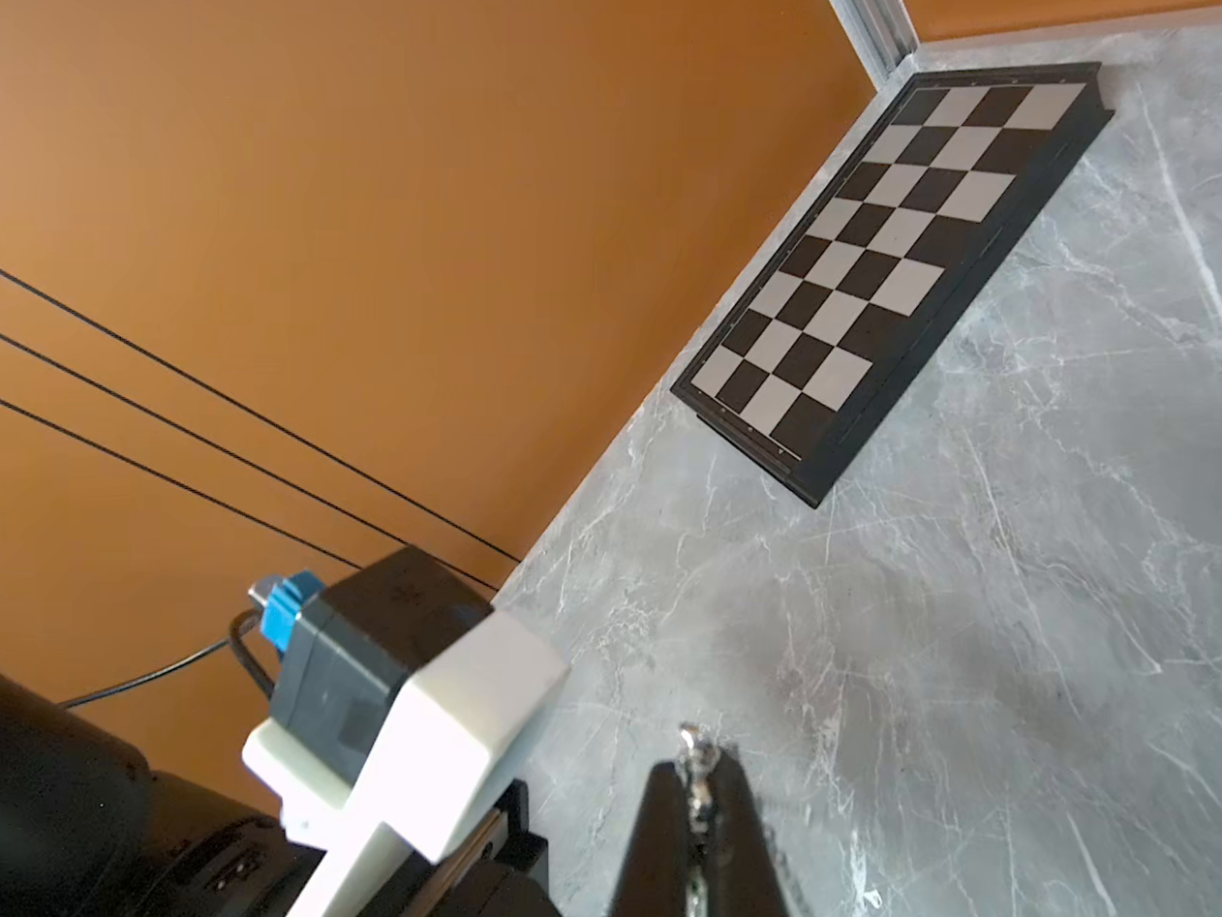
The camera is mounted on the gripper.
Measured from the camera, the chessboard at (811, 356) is 17.2 in away.
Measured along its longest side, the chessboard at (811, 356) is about 12.4 in.
